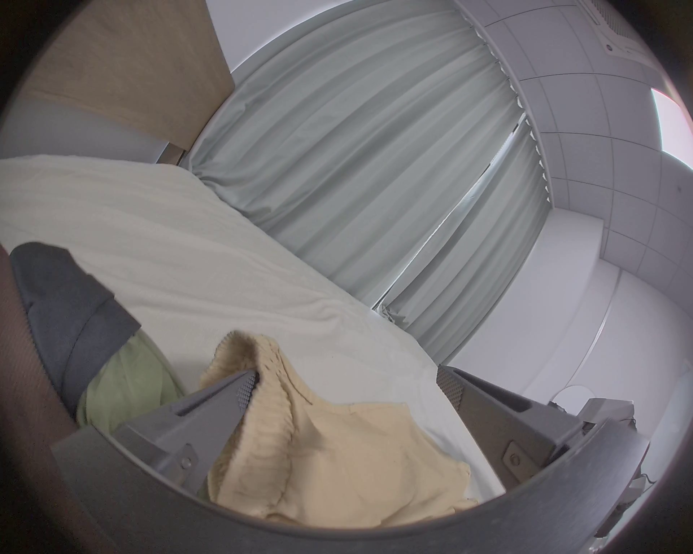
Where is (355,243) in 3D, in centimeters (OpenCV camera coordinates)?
(5.2, -19.9, 109.2)

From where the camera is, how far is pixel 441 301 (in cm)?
153.4

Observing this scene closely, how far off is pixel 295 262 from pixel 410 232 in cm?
75.6

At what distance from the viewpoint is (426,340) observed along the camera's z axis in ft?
5.345

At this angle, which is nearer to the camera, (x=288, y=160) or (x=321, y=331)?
(x=321, y=331)

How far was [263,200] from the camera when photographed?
0.825 m

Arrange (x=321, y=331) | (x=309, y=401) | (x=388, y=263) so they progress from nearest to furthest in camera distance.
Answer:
(x=309, y=401) < (x=321, y=331) < (x=388, y=263)

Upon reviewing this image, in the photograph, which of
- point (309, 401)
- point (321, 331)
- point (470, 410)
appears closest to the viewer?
point (470, 410)

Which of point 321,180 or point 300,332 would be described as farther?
point 321,180

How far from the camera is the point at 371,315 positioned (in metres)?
1.108

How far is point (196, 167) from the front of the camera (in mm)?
655

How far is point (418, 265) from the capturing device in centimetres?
127.8

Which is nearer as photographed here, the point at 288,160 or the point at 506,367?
the point at 288,160

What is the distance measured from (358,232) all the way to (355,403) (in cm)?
91.6

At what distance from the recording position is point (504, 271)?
1.642 meters

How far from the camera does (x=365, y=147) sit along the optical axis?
0.904m

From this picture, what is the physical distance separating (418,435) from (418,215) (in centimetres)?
114.2

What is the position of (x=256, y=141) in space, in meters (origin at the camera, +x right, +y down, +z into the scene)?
(-0.430, -0.650, 0.723)

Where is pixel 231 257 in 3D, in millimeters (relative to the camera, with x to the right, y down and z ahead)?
(-275, -48, 405)

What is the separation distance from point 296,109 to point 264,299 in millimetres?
935

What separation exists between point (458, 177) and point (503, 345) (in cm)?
170.4

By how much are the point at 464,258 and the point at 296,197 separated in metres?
1.315

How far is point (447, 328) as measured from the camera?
165.7 cm
